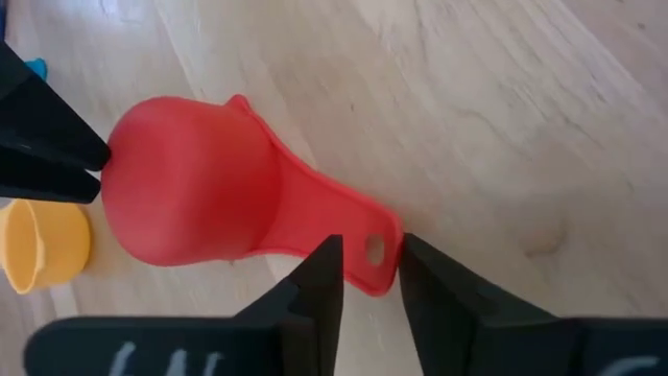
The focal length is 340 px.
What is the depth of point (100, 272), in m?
0.26
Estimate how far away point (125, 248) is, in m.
0.14
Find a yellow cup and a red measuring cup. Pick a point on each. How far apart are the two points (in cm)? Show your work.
Yellow cup: pixel (45, 230), depth ≈ 21.2 cm
Red measuring cup: pixel (214, 196), depth ≈ 12.3 cm
Gap across the image ≈ 14.3 cm
Depth gap = 21.2 - 12.3 = 8.9 cm
Straight-line distance = √(gap across the image² + depth gap²) = √(14.3² + 8.9²) = 16.8 cm
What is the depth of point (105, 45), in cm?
25.5
